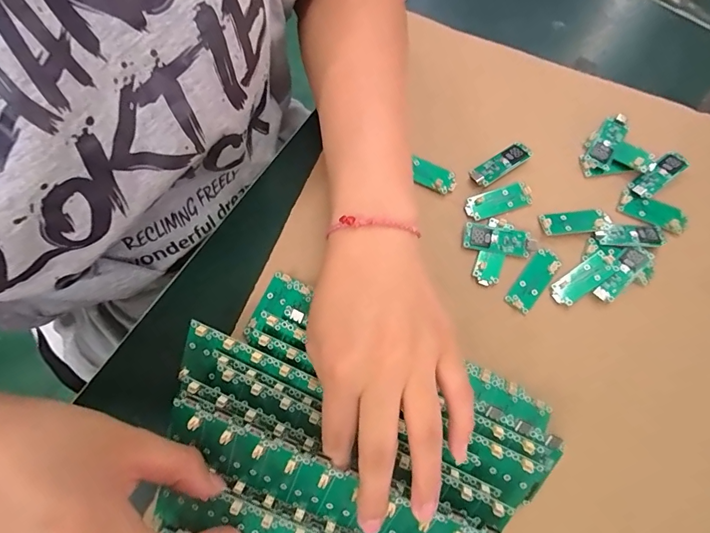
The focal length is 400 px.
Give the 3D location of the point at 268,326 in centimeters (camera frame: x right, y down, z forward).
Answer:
(-5.4, 3.8, 25.4)

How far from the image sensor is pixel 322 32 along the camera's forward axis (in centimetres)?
26.4

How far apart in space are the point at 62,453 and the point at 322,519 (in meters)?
0.137

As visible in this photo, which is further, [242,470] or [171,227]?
[171,227]

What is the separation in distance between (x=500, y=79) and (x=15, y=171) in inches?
13.17

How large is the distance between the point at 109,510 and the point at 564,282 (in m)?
0.291

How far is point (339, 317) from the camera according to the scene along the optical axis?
0.641ft

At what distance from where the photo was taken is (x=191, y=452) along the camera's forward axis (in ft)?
0.706

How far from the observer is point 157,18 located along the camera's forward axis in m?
0.176

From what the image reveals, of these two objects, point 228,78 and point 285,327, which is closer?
point 228,78

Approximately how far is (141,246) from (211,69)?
141mm

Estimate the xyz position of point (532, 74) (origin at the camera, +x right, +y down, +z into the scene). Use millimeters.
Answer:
(150, -162, 333)

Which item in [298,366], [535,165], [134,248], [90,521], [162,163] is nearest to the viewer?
[90,521]

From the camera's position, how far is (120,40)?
6.75 inches

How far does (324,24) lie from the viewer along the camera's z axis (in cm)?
26.2

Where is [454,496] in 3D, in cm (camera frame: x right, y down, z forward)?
(5.7, 13.1, 22.6)

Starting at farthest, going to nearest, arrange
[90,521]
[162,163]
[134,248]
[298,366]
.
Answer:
[134,248] → [298,366] → [162,163] → [90,521]

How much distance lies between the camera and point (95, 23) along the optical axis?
163mm

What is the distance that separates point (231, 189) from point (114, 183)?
4.61 inches

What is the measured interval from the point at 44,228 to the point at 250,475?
0.163m

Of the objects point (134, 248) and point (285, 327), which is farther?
point (134, 248)

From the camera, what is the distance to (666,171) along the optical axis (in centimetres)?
29.7

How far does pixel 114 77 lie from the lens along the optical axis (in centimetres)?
17.7
